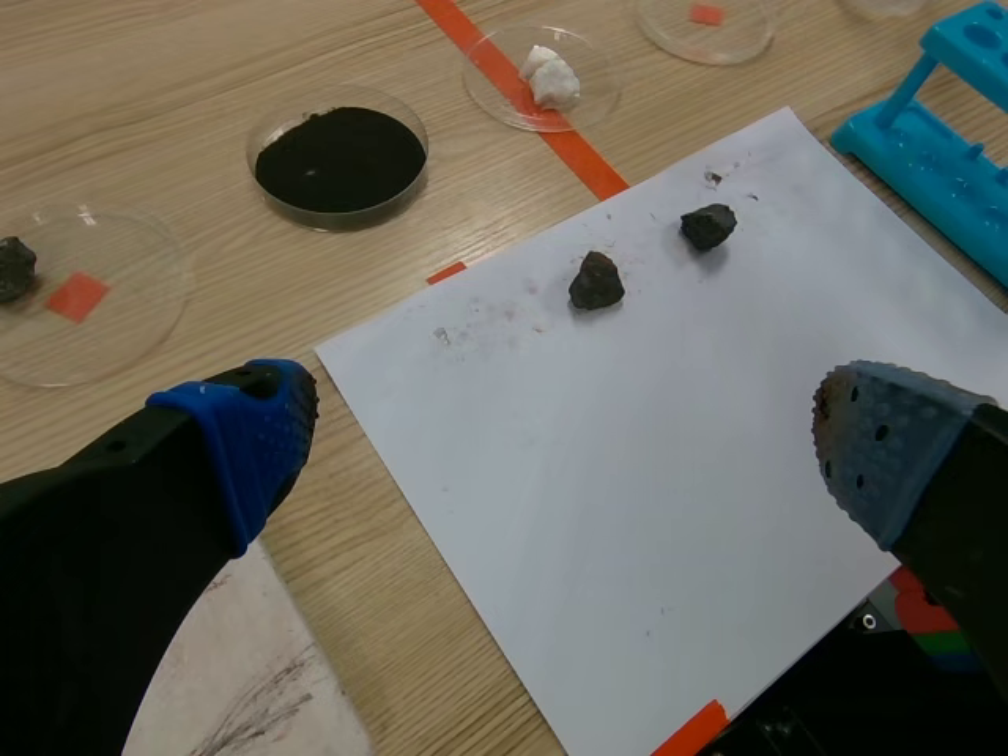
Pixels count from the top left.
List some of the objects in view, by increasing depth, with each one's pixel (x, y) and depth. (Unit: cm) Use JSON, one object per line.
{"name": "black rock", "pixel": [18, 262], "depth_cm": 25.5}
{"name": "white paper sheet", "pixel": [600, 424], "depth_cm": 26.0}
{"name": "orange tape", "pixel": [74, 300], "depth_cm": 26.6}
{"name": "glass petri dish", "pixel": [111, 284], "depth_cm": 27.0}
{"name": "black rock", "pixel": [597, 284], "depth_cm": 27.3}
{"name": "black rock", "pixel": [707, 227], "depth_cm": 29.3}
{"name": "black powder", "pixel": [340, 159], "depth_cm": 31.0}
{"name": "orange tape", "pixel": [597, 175], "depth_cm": 32.3}
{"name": "glass petri dish", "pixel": [292, 114], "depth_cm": 32.4}
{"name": "blue test tube rack", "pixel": [950, 180], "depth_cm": 32.7}
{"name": "white rock", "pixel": [555, 85], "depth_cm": 33.5}
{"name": "white rock", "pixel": [537, 55], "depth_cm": 34.2}
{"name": "glass petri dish", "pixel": [490, 68], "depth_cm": 35.3}

